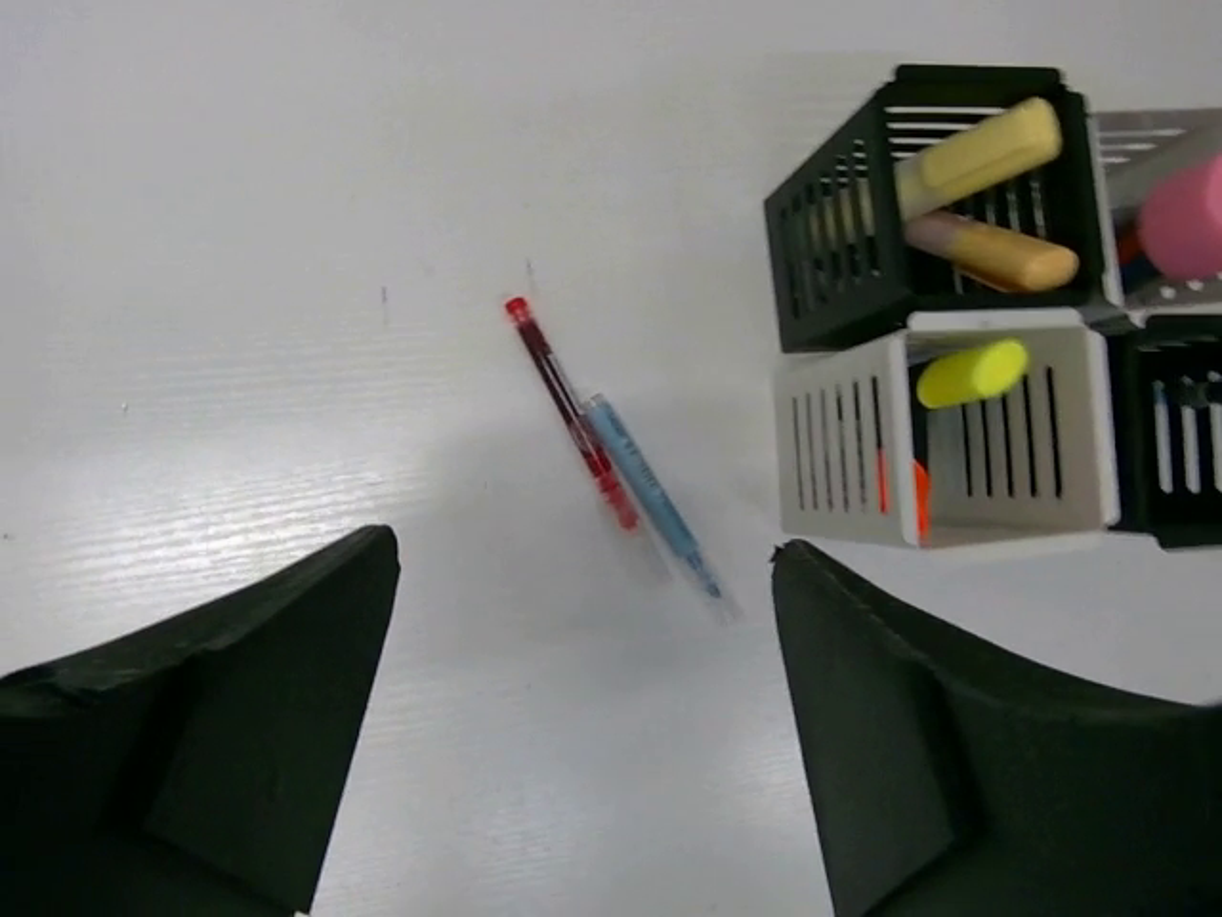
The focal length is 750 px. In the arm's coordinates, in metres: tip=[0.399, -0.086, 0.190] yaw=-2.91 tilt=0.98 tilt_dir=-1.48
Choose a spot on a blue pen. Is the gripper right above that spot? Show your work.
Blue pen: at (613, 434)
Where the gripper would land: (515, 535)
Offset right in the picture ~ 0.041 m
Offset up in the picture ~ 0.045 m
Picture right, in the arm's axes = (cos(yaw), sin(yaw)) = (cos(-2.91), sin(-2.91)) = (-0.973, -0.230)
Picture up, in the arm's axes = (-sin(yaw), cos(yaw)) = (0.230, -0.973)
Move = offset right * picture right + offset up * picture up = 0.041 * (-0.973, -0.230) + 0.045 * (0.230, -0.973) = (-0.030, -0.053) m
Goal = tip + move = (0.399, -0.086) + (-0.030, -0.053) = (0.369, -0.139) m
Distance to move = sqrt((-0.030)**2 + (-0.053)**2) = 0.061 m
Lined up (within 0.02 m)? 0.061 >= 0.02, so no
